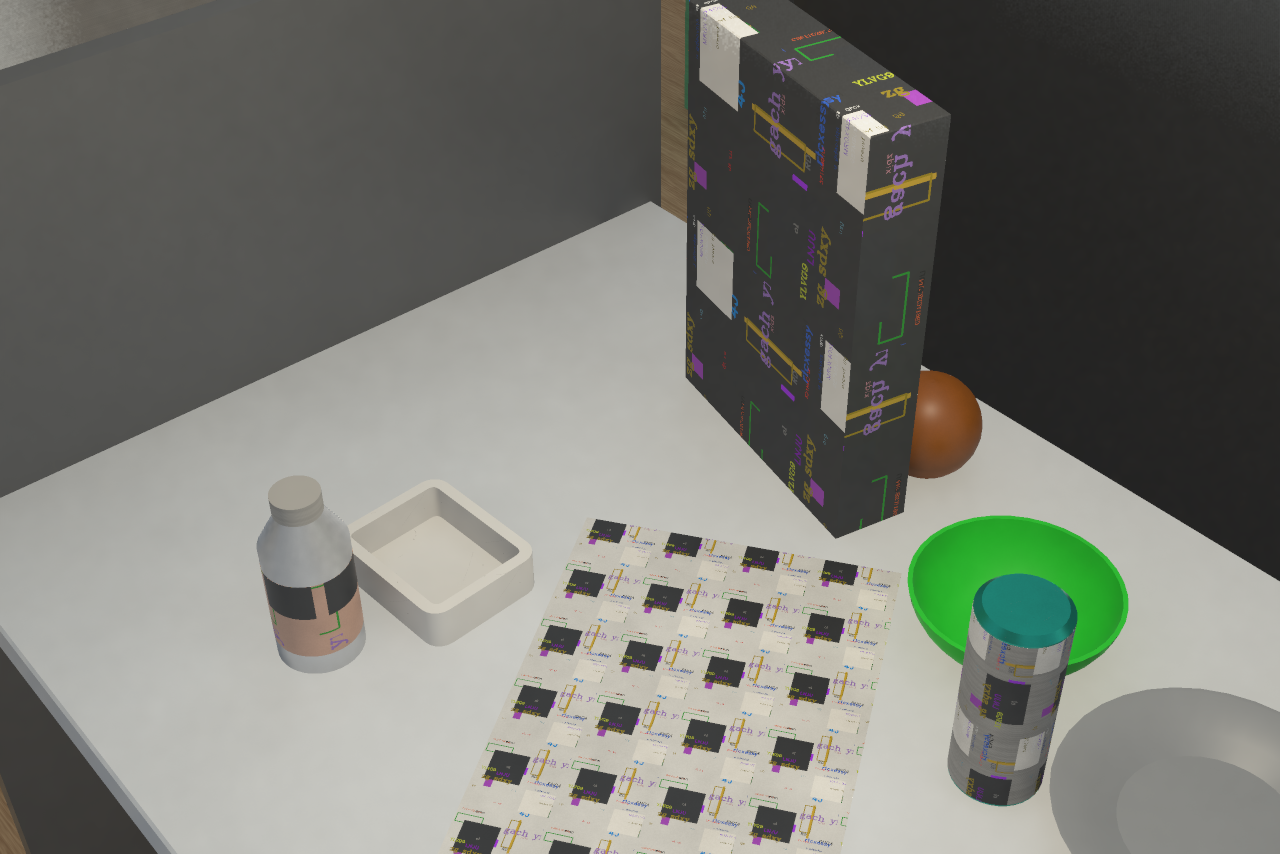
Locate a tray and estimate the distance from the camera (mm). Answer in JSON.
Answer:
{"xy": [439, 561], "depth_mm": 1081}

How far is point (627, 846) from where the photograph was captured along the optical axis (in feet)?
2.984

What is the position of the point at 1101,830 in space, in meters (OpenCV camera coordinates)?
(0.248, 0.217, 0.904)

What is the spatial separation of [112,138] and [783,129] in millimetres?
425

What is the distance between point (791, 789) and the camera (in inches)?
36.95

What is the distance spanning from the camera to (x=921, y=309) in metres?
1.011

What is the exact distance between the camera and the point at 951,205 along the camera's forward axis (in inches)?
55.61

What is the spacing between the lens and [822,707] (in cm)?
98.5

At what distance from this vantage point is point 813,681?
3.285 ft

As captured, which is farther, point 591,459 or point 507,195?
point 507,195

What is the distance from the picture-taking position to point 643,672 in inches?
39.69

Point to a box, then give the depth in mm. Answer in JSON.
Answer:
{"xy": [809, 251], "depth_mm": 1010}

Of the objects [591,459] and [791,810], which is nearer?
[791,810]

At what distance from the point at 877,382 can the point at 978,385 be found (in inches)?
18.78

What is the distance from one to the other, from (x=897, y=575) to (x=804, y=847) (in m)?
0.223

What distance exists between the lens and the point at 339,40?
3.742 feet

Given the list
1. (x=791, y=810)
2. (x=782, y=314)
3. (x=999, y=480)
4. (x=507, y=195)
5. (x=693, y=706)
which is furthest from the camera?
(x=507, y=195)

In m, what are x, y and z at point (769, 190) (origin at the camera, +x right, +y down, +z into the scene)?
(0.080, -0.145, 1.031)

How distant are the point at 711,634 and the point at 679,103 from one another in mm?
1909
